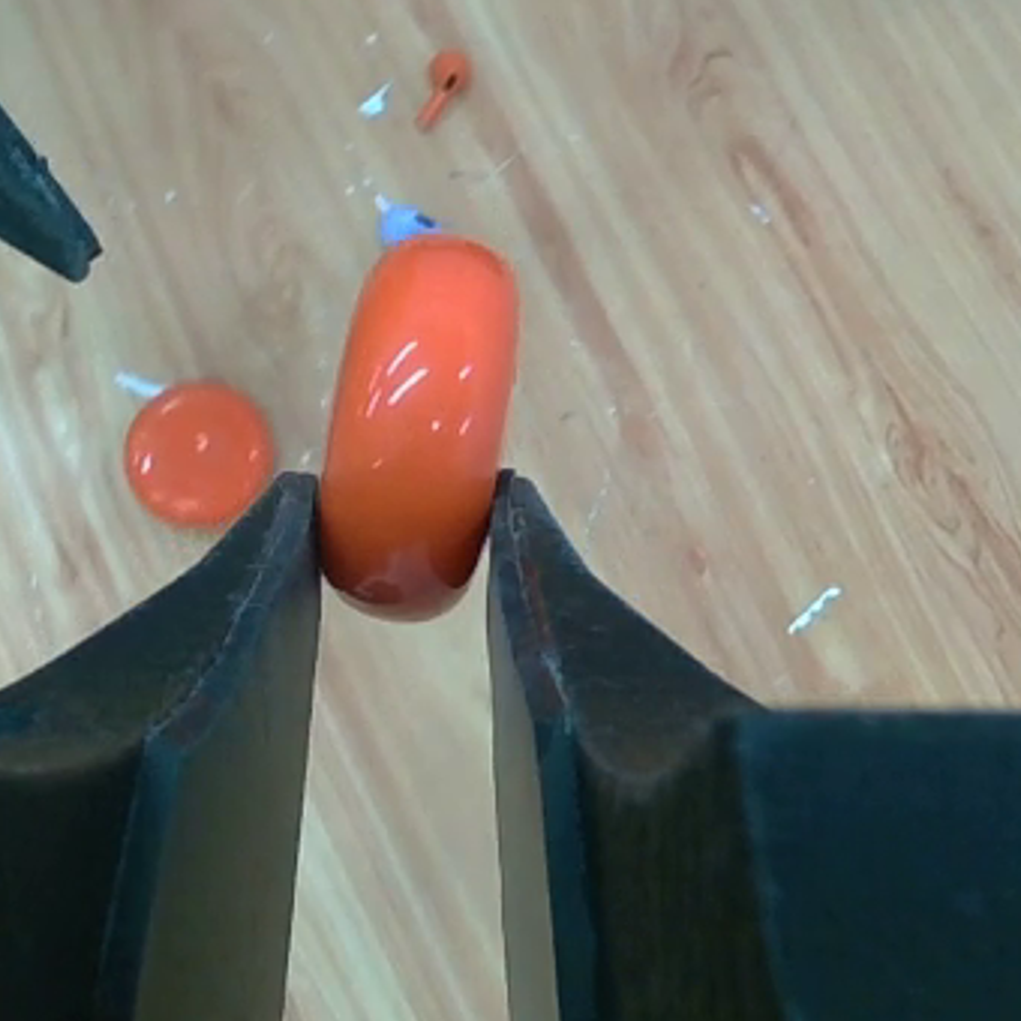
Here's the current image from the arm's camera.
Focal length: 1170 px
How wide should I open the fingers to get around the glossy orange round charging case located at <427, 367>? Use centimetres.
roughly 2.0 cm
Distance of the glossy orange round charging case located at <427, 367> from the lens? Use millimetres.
The depth is 131 mm.
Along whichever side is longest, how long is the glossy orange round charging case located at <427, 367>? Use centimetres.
Around 4.6 cm long.
